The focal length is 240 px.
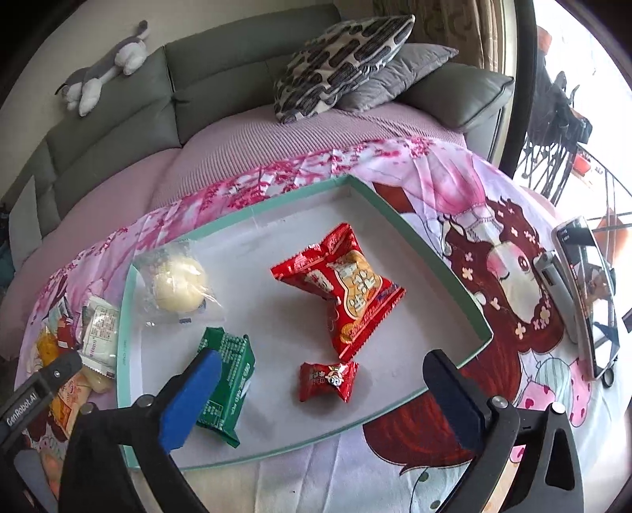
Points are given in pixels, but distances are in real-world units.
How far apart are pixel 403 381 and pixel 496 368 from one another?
80 mm

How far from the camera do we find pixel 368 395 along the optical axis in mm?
151

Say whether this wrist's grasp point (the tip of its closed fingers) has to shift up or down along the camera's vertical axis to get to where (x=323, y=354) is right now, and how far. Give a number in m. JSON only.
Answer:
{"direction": "down", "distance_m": 0.020}

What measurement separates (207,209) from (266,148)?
0.633ft

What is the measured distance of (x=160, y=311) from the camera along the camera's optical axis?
183mm

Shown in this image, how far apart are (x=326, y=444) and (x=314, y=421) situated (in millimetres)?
19

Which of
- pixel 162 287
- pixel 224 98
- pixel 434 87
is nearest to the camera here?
pixel 162 287

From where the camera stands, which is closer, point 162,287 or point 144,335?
point 162,287

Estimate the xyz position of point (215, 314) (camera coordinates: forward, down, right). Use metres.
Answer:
(0.208, 0.033, -0.096)

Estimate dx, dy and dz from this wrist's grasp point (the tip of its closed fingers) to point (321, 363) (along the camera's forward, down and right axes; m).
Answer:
(0.041, 0.026, 0.000)

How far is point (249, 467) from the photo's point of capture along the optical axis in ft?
0.423

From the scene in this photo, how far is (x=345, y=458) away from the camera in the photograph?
128 mm

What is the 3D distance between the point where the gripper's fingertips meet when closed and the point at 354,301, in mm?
38

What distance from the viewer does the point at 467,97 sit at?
0.396 metres

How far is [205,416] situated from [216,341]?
5.6 centimetres

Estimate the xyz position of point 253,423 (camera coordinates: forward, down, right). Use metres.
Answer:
(0.147, 0.104, -0.048)

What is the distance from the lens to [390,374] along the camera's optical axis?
158 mm

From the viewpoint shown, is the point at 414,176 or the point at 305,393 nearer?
the point at 305,393

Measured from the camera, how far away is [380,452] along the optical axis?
12.7cm

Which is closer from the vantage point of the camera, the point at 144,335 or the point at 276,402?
the point at 276,402

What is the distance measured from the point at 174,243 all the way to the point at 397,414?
9.68 inches

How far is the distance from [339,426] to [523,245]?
27.2 cm

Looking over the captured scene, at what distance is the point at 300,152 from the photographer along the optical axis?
15.54 inches

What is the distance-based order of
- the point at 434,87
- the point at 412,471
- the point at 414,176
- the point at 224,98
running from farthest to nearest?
the point at 224,98
the point at 434,87
the point at 414,176
the point at 412,471

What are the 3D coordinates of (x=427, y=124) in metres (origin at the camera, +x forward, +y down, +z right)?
(0.462, -0.375, 0.261)

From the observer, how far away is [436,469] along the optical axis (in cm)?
11.1

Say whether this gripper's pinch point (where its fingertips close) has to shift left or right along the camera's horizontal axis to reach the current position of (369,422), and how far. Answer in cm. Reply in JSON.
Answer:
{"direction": "right", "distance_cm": 3.2}
